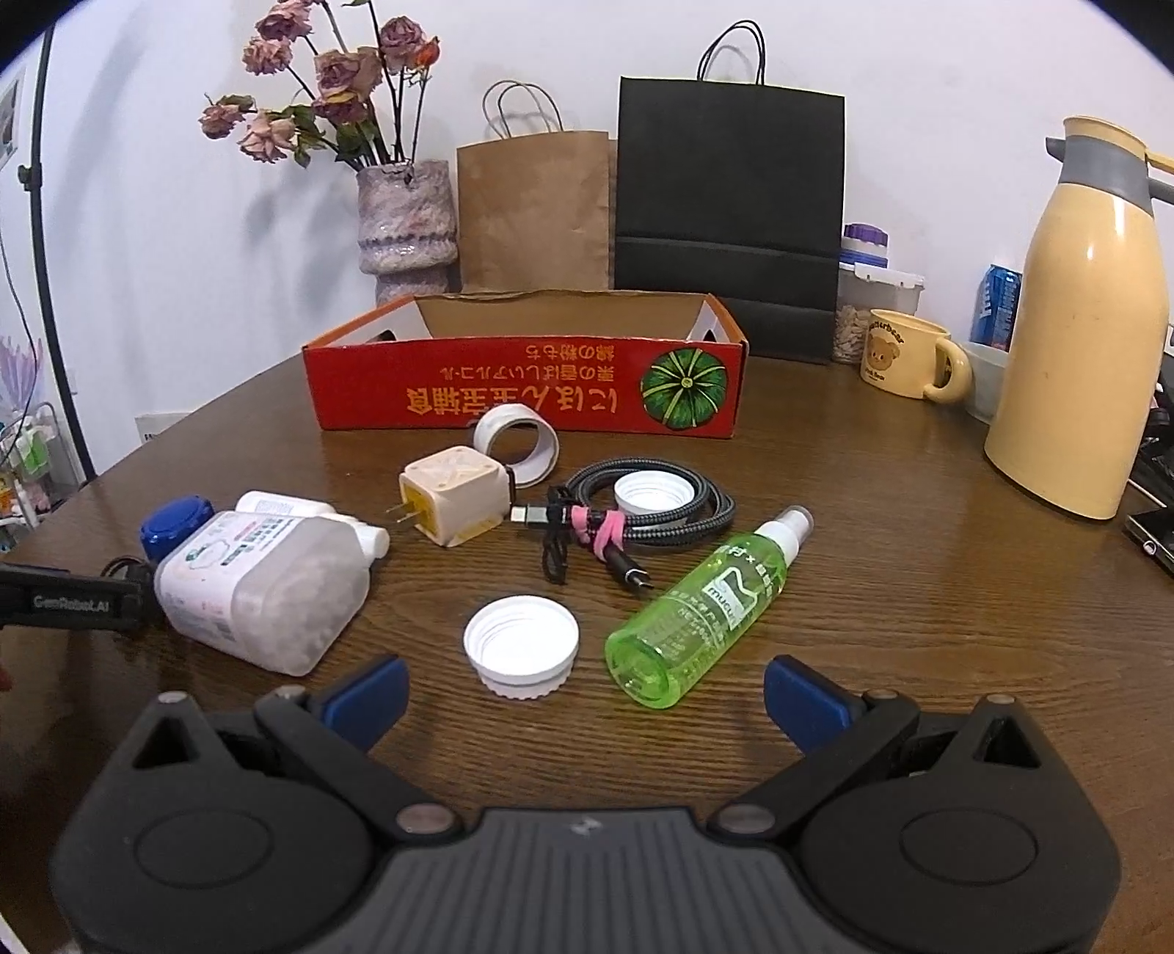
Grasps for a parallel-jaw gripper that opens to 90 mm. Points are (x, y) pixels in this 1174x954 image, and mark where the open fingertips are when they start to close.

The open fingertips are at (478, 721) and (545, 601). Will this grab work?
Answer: Yes

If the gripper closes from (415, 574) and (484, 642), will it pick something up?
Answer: No

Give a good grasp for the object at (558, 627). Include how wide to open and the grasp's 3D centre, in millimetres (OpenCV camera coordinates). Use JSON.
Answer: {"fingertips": [[517, 752], [528, 586]], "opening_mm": 84, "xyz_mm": [-25, 47, 196]}

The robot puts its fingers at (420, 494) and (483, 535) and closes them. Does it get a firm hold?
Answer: Yes

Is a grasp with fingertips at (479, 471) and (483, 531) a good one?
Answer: No

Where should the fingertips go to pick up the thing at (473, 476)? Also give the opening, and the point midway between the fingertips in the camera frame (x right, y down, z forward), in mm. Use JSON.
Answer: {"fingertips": [[382, 517], [531, 512]], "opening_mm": 79, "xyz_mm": [-69, -8, 271]}

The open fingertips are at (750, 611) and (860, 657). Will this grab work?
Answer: No

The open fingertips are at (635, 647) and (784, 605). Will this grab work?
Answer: No

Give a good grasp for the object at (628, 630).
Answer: [[666, 570], [803, 653]]

